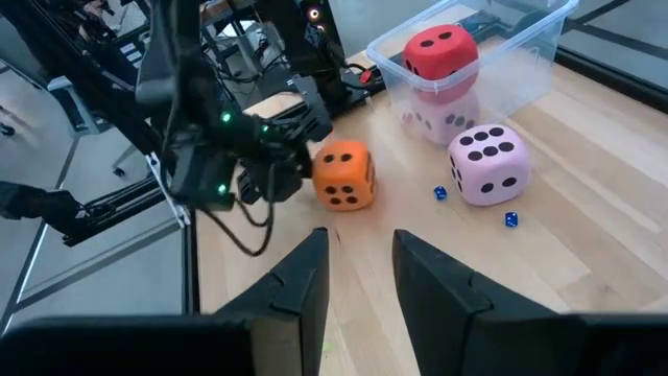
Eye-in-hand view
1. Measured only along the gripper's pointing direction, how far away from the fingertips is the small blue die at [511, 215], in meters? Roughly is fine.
0.29 meters
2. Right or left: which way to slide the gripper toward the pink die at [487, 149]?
right
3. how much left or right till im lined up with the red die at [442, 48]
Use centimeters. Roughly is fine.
right 13 centimeters
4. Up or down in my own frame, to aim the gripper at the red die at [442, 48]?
up
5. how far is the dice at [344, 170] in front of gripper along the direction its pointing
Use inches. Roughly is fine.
14 inches
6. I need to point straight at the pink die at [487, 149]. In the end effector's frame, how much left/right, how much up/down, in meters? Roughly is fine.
right 0.18 meters and down 0.05 meters
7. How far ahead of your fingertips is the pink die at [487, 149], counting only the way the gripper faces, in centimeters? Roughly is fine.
31 centimeters
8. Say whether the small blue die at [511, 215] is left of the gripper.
nope
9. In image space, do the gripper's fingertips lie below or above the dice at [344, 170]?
below
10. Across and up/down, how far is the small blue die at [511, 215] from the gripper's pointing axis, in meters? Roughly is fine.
right 0.22 meters and down 0.13 meters
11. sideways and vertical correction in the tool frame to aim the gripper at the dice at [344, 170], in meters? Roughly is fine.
right 0.01 meters and down 0.09 meters
